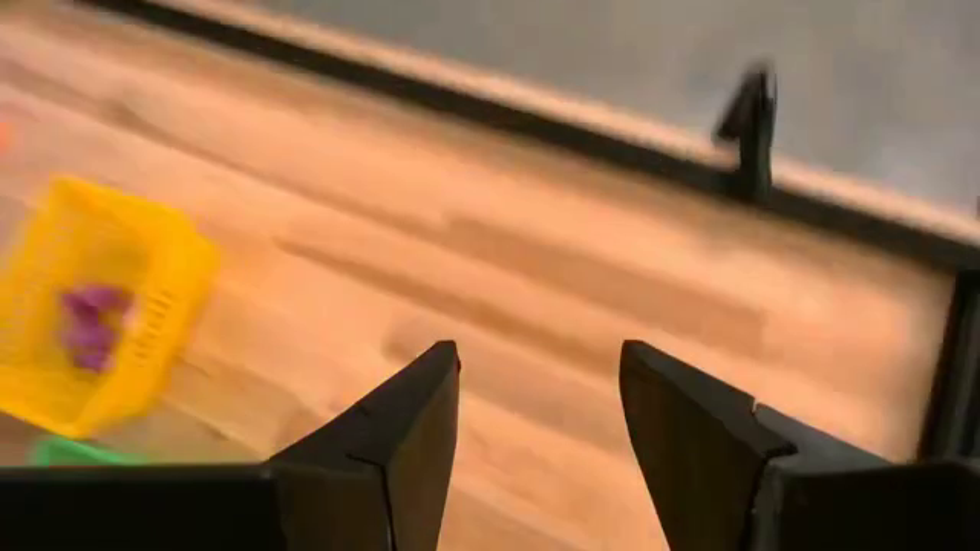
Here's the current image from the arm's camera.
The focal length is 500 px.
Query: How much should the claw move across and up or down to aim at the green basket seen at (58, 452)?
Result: 28.0 centimeters to the left and 15.1 centimeters down in the gripper's frame.
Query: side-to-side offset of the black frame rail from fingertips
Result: I'd say 14.6 centimeters to the right.
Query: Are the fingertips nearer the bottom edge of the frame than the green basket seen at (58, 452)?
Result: No.
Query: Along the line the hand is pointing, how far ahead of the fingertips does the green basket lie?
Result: Approximately 14.5 centimeters.
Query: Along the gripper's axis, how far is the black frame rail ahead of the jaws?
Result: Roughly 22.2 centimeters ahead of the tips.
